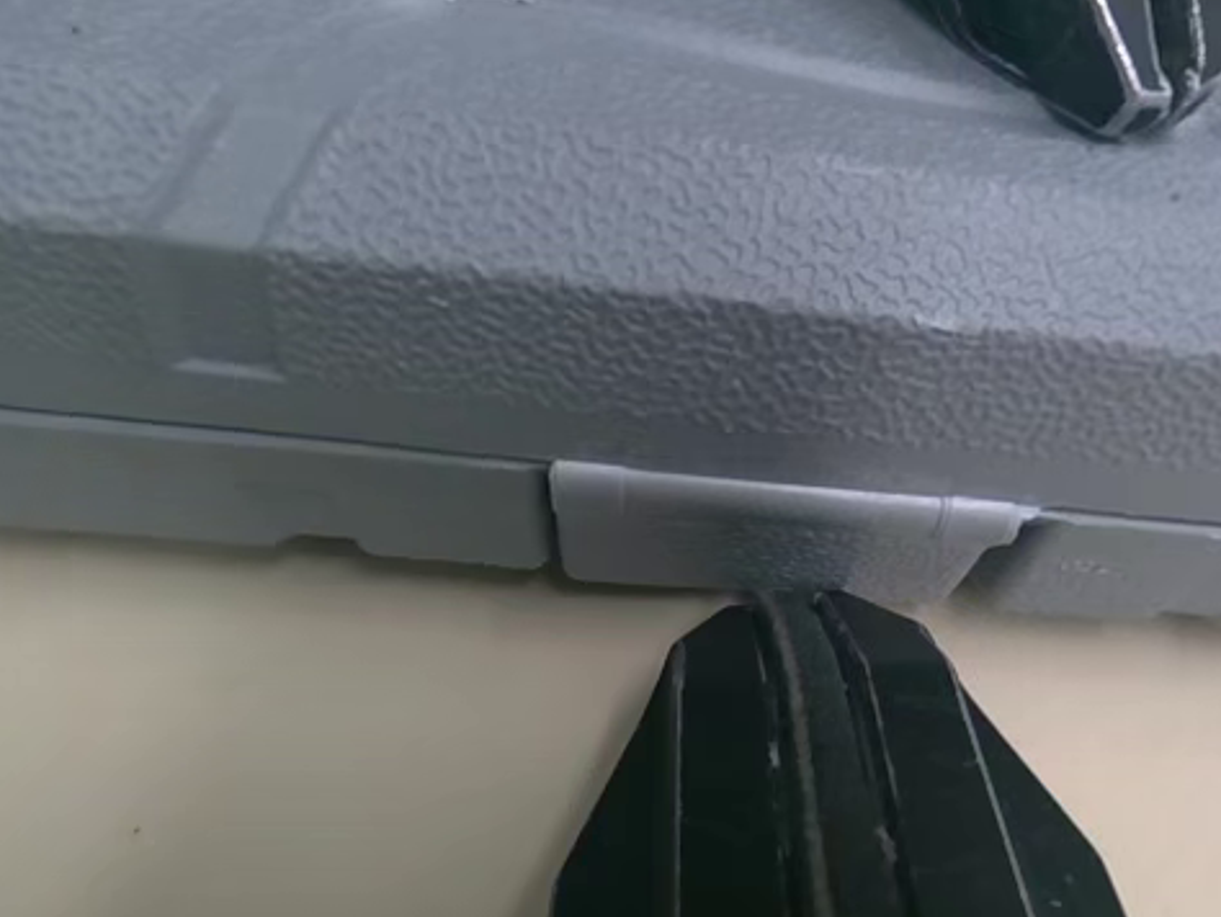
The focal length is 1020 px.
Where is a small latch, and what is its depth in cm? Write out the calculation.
Pixel: (784, 526)
Edges: (555, 519), (981, 558)
Apparent size = √((981 - 555)² + (558 - 519)²) = 428 px
True size ≈ 3.6 cm
Distance = focal length × true size / apparent size = 1020 × 3.6 / 428 = 8.6 cm
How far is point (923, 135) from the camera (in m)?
0.075
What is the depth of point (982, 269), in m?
0.071
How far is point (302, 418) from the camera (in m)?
0.073
